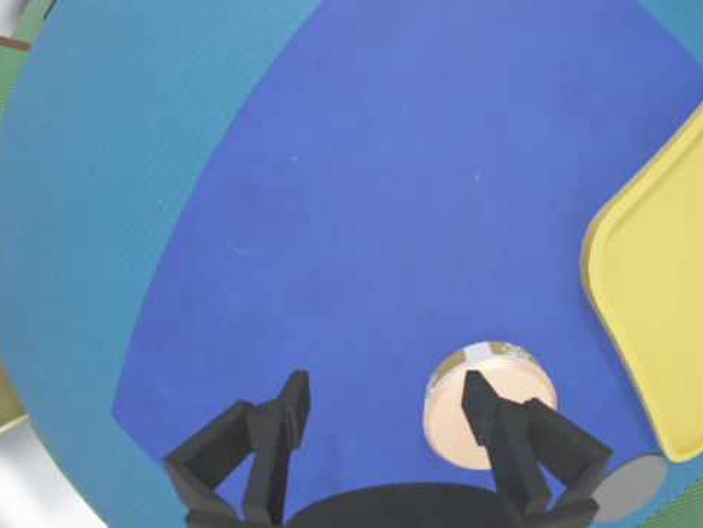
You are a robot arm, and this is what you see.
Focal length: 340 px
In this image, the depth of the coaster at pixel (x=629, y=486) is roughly 7.2 in.
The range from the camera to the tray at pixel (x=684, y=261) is 6.1 in.
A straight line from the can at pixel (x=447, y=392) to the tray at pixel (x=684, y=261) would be 7.8 in long.
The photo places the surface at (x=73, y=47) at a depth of 10.3 in.
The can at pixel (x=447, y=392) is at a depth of 7.0 in.
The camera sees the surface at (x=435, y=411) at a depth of 7.1 in.
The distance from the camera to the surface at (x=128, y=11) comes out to 9.2 in.
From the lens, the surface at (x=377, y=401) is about 8.9 in away.
